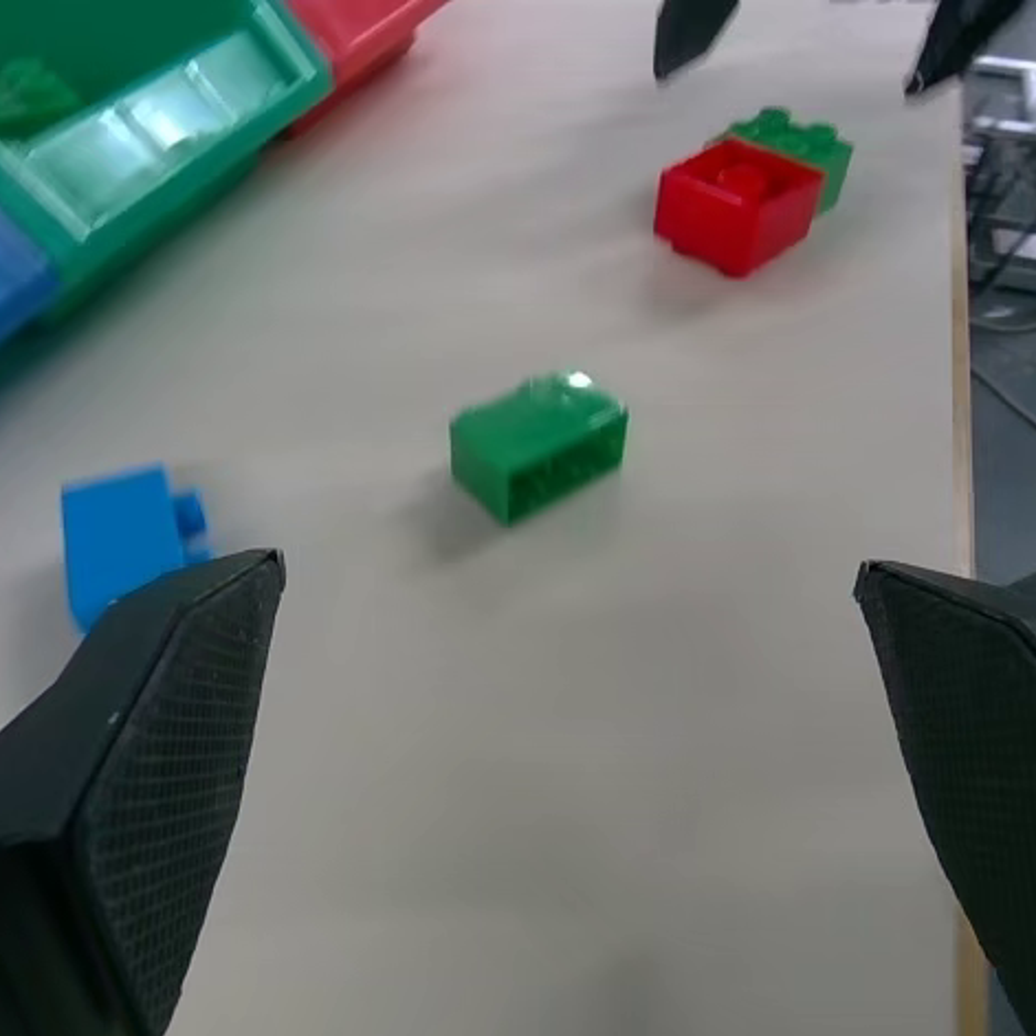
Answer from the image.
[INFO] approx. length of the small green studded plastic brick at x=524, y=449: 4 centimeters.
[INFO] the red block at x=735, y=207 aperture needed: 4 centimeters.
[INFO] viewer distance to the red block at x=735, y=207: 23 centimeters.
